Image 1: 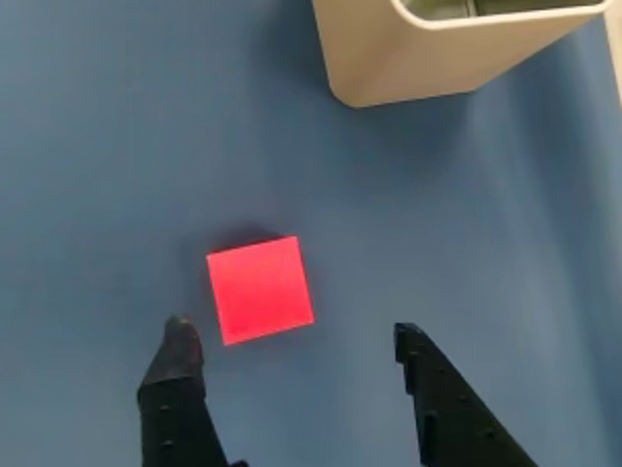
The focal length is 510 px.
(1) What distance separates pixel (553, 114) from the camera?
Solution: From the lens, pixel (553, 114) is about 0.228 metres away.
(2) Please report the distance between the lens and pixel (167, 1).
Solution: From the viewpoint of this photo, pixel (167, 1) is 0.205 metres away.
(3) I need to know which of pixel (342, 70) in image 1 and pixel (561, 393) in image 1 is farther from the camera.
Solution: Comparing pixel (561, 393) in image 1 and pixel (342, 70) in image 1, the more distant object is pixel (561, 393) in image 1.
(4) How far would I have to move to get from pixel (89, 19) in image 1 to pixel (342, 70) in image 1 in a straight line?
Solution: The vector from pixel (89, 19) in image 1 to pixel (342, 70) in image 1 has a length of 0.100 metres.
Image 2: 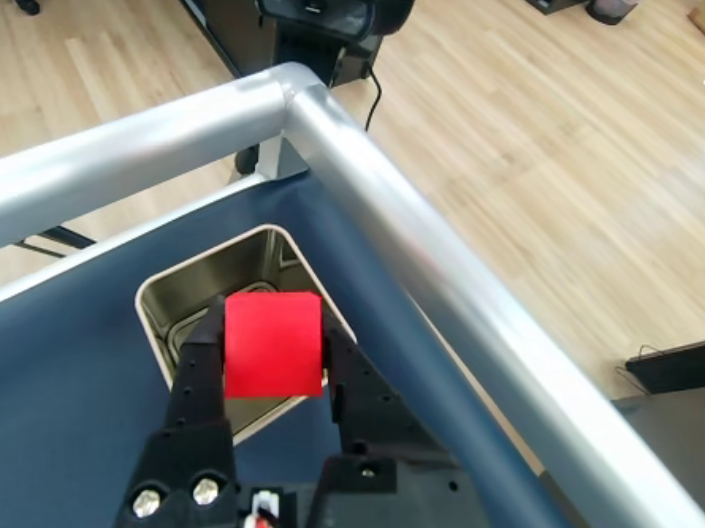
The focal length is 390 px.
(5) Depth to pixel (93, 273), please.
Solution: From the viewpoint of this photo, pixel (93, 273) is 0.219 metres away.
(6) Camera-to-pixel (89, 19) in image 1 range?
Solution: The camera is separated from pixel (89, 19) in image 1 by 0.201 metres.
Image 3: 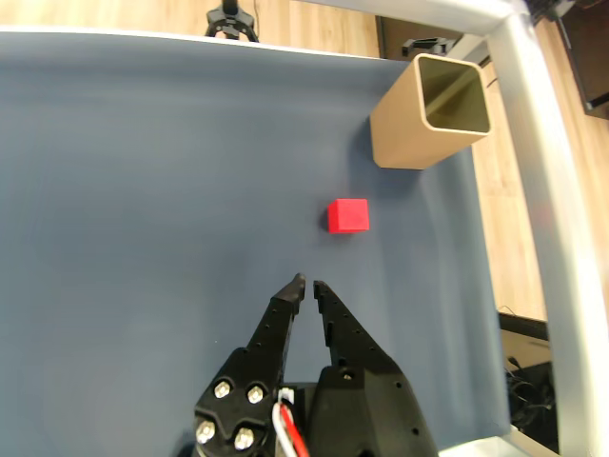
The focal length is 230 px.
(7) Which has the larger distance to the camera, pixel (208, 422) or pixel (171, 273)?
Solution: Seen from the camera, of pixel (208, 422) and pixel (171, 273) the further one is pixel (171, 273).
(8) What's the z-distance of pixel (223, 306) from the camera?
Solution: Measured from the camera, pixel (223, 306) is 0.226 metres away.
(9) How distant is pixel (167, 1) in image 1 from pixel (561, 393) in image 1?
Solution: Between pixel (561, 393) in image 1 and pixel (167, 1) in image 1, the distance is 0.243 metres.
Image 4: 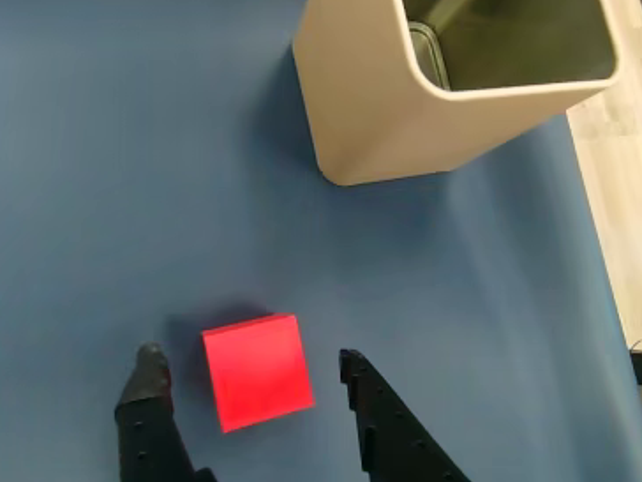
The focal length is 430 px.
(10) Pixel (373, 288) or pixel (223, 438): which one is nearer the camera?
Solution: Pixel (373, 288) and pixel (223, 438) differ in depth, and the closer of them is pixel (223, 438).
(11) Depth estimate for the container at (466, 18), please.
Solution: From the lens, the container at (466, 18) is about 0.195 metres away.
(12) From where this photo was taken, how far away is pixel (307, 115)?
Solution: The picture puts pixel (307, 115) at a depth of 0.200 metres.
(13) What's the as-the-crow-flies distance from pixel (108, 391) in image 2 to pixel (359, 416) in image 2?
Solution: Pixel (108, 391) in image 2 and pixel (359, 416) in image 2 are 0.176 metres apart.
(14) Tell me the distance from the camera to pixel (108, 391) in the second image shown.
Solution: Measured from the camera, pixel (108, 391) in the second image shown is 0.207 metres away.
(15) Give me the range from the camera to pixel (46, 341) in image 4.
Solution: The range from the camera to pixel (46, 341) in image 4 is 0.160 metres.
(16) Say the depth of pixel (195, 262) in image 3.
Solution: The picture puts pixel (195, 262) in image 3 at a depth of 0.226 metres.
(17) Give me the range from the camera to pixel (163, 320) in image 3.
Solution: Seen from the camera, pixel (163, 320) in image 3 lies at a depth of 0.217 metres.
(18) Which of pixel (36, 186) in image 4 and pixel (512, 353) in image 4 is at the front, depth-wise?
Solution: Measured from the camera, the closer of pixel (36, 186) in image 4 and pixel (512, 353) in image 4 is pixel (36, 186) in image 4.
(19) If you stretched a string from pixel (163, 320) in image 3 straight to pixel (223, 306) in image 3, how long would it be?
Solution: Measured in 3D, the distance from pixel (163, 320) in image 3 to pixel (223, 306) in image 3 is 0.054 metres.
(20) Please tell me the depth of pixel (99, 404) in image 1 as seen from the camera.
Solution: The estimated depth of pixel (99, 404) in image 1 from the camera is 0.204 metres.
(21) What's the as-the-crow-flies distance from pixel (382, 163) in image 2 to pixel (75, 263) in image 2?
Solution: distance from pixel (382, 163) in image 2 to pixel (75, 263) in image 2 is roughly 0.196 metres
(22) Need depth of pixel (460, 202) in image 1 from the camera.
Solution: The picture puts pixel (460, 202) in image 1 at a depth of 0.223 metres.
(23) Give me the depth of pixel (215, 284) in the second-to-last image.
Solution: The distance between the lens and pixel (215, 284) in the second-to-last image is 0.227 metres.
